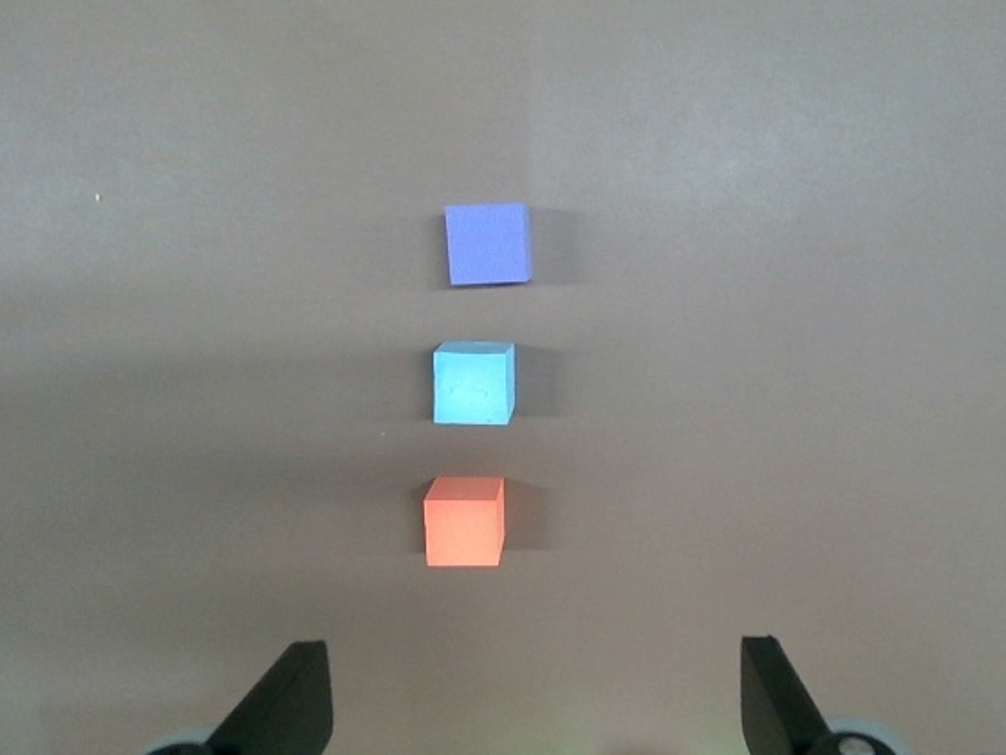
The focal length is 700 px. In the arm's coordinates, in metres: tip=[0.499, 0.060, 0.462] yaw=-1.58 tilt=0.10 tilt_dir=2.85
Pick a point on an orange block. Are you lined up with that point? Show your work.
Orange block: at (463, 506)
Going straight down, the gripper lands at: (579, 351)
Offset right in the image ≈ -0.098 m
Offset up in the image ≈ -0.122 m
Image right, in the arm's axes = (cos(yaw), sin(yaw)) = (cos(-1.58), sin(-1.58)) = (-0.009, -1.000)
Image up, in the arm's axes = (-sin(yaw), cos(yaw)) = (1.000, -0.009)
Move = offset right × image right + offset up × image up = -0.098 × (-0.009, -1.000) + (-0.122) × (1.000, -0.009) = (-0.121, 0.099) m
New position = tip + move = (0.499, 0.060) + (-0.121, 0.099) = (0.378, 0.159) m
Length of the move = √((-0.121)² + 0.099²) = 0.156 m
Lined up (within 0.02 m)? 0.156 ≥ 0.02, so no
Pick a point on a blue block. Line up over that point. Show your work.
Blue block: at (472, 371)
Going straight down, the gripper lands at: (579, 351)
Offset right in the image ≈ -0.083 m
Offset up in the image ≈ -0.004 m
Image right, in the arm's axes = (cos(yaw), sin(yaw)) = (cos(-1.58), sin(-1.58)) = (-0.009, -1.000)
Image up, in the arm's axes = (-sin(yaw), cos(yaw)) = (1.000, -0.009)
Move = offset right × image right + offset up × image up = -0.083 × (-0.009, -1.000) + (-0.004) × (1.000, -0.009) = (-0.003, 0.083) m
New position = tip + move = (0.499, 0.060) + (-0.003, 0.083) = (0.496, 0.143) m
Length of the move = √((-0.003)² + 0.083²) = 0.083 m
Lined up before moving (within 0.02 m)? 0.083 ≥ 0.02, so no
